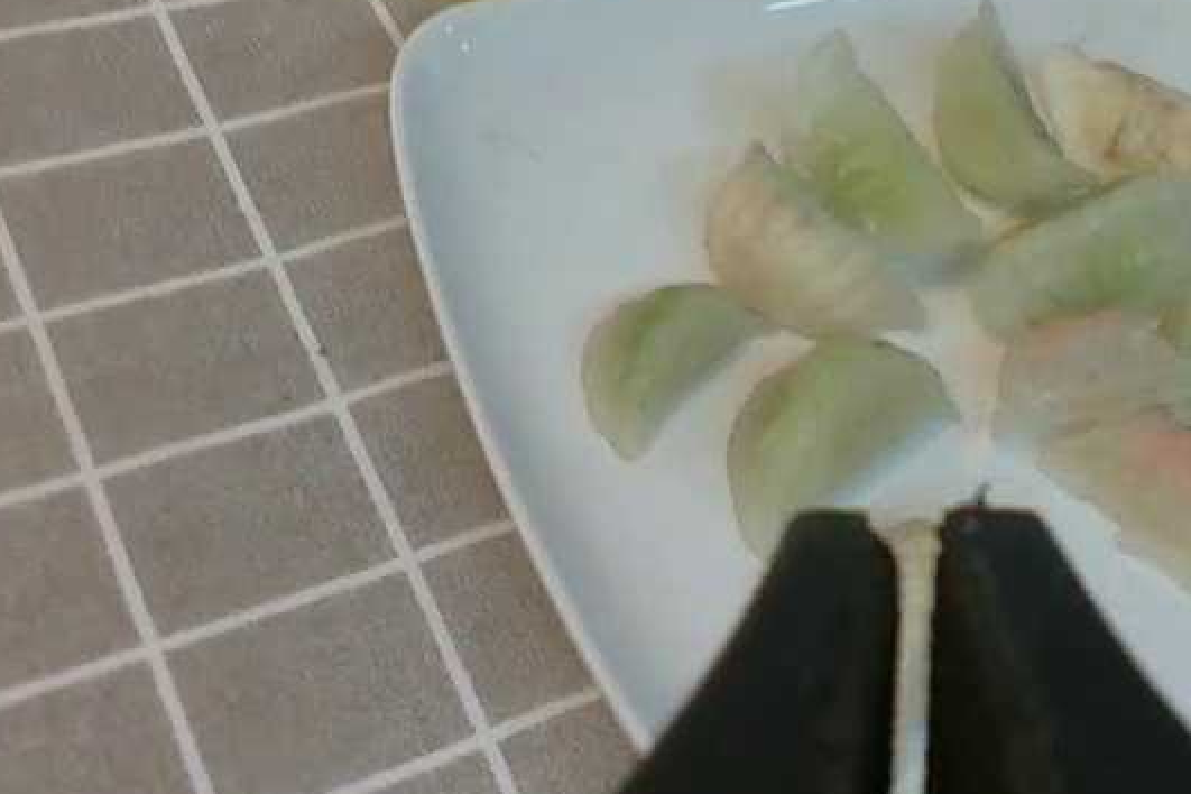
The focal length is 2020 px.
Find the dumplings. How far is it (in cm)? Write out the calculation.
Pixel: (855, 425)
Endpoints: (731, 489), (921, 362)
Size in pixels = sqrt((921 - 731)^2 + (489 - 362)^2) = 229 px
Physical size ≈ 4.8 cm
Distance from the camera = focal length * physical size / size in pixels = 2020 * 4.8 / 229 = 42.3 cm
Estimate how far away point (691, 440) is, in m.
0.412
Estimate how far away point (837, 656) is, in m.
0.095
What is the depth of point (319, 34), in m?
0.479
